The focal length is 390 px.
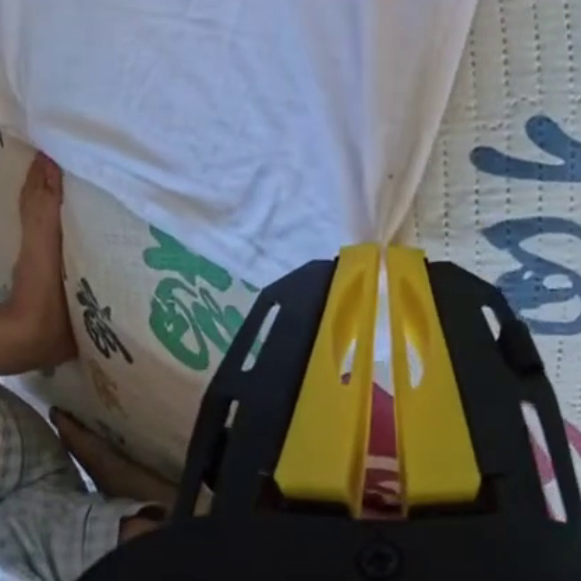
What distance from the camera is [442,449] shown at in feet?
0.204

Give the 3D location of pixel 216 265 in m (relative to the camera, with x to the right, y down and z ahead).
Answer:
(-0.044, -0.014, 0.231)

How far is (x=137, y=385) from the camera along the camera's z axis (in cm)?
34.2

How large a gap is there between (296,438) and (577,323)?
149 millimetres

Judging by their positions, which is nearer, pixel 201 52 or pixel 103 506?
pixel 201 52

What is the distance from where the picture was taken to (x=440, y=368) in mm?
75

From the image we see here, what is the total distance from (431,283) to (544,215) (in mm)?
87

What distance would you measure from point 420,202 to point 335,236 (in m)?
0.045

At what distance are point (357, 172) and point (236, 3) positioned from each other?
112 mm

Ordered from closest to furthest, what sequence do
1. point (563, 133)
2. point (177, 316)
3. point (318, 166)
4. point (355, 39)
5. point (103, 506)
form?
point (563, 133), point (355, 39), point (318, 166), point (177, 316), point (103, 506)

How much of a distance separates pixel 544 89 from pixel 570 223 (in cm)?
5.8

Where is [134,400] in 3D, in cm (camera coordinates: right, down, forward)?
(-15.2, 10.4, 36.1)

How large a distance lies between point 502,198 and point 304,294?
4.12 inches

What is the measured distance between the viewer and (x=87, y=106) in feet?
0.817

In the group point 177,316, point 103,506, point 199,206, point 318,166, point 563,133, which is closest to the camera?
point 563,133

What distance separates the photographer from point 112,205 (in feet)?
0.879

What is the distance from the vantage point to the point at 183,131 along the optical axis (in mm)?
210

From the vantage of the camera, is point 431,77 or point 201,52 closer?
point 431,77

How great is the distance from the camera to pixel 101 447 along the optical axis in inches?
18.60

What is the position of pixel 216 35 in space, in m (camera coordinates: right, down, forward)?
(-0.045, -0.132, 0.182)

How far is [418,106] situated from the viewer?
0.483 feet

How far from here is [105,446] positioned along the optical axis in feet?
1.545

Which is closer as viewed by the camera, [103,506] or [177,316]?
[177,316]
